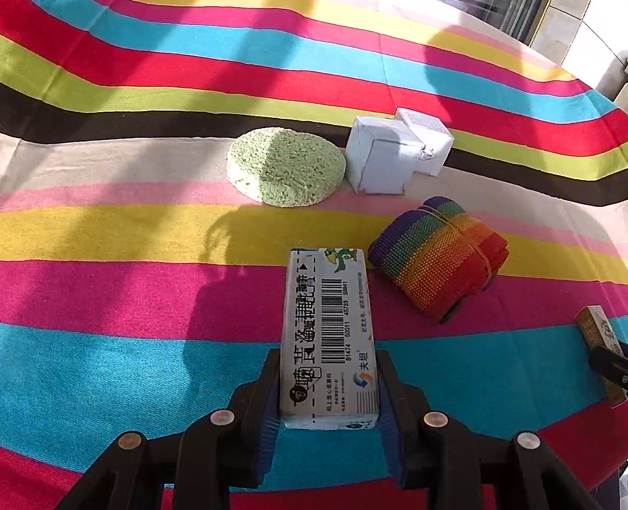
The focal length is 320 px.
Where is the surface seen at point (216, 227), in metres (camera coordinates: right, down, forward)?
(-0.054, -0.016, 0.170)

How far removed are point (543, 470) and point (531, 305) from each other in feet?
0.532

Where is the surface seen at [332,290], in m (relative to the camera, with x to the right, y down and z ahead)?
(0.007, 0.014, 0.121)

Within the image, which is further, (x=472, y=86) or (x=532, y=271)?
(x=472, y=86)

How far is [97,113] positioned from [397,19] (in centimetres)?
41.4

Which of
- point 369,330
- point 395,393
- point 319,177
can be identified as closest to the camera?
point 395,393

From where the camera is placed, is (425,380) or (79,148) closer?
(425,380)

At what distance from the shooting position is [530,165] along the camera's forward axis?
0.323 metres

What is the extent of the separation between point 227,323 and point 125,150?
0.559 feet

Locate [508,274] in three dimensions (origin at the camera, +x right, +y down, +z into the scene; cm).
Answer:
(13.5, 1.2, 19.1)

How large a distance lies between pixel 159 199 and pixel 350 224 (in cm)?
11.9

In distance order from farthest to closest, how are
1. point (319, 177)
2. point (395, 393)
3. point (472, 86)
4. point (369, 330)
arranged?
1. point (472, 86)
2. point (319, 177)
3. point (369, 330)
4. point (395, 393)

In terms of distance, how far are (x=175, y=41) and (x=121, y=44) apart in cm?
6.7

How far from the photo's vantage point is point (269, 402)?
84 millimetres

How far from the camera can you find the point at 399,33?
368 millimetres

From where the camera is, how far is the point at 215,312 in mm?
137

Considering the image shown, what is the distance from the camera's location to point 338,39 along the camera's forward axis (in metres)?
0.347

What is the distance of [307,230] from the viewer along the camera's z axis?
0.181 m

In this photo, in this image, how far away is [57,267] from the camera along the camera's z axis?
0.434ft

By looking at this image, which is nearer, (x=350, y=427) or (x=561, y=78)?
(x=350, y=427)

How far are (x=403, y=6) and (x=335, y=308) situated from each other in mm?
490

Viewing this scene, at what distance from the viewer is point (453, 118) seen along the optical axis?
1.117 feet

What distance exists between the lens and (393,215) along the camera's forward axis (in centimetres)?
20.5
